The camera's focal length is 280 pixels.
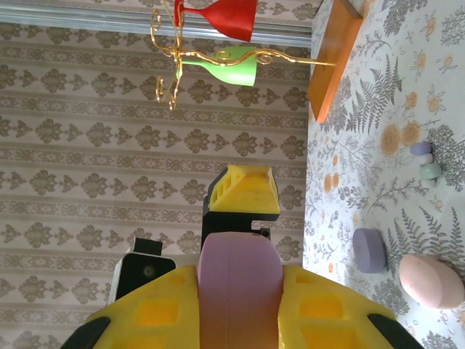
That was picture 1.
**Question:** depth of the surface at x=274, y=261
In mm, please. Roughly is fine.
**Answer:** 83 millimeters

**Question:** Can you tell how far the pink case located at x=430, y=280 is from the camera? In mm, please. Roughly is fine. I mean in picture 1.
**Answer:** 250 millimeters

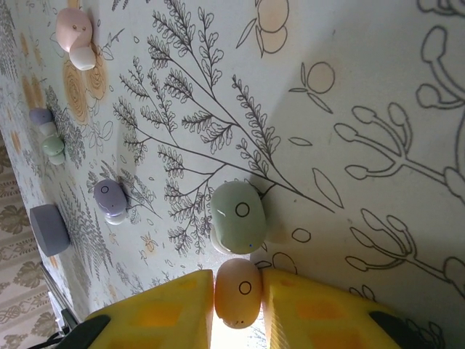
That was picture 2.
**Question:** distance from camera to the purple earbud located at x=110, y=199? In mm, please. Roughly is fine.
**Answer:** 155 millimeters

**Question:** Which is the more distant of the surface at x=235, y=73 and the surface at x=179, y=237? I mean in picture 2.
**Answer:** The surface at x=179, y=237

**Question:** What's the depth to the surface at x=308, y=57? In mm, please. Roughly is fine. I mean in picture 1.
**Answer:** 827 millimeters

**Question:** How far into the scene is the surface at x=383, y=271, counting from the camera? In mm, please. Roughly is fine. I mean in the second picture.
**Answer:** 64 millimeters

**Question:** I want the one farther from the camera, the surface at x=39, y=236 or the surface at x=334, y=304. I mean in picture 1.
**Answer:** The surface at x=39, y=236

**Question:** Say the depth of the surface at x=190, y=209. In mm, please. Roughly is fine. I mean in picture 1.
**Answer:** 785 millimeters

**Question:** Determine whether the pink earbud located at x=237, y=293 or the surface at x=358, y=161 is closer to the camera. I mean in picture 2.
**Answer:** The surface at x=358, y=161

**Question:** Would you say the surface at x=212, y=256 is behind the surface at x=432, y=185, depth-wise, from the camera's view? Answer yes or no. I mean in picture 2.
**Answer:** Yes

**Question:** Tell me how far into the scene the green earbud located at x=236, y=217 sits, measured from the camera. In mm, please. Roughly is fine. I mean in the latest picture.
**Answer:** 78 millimeters

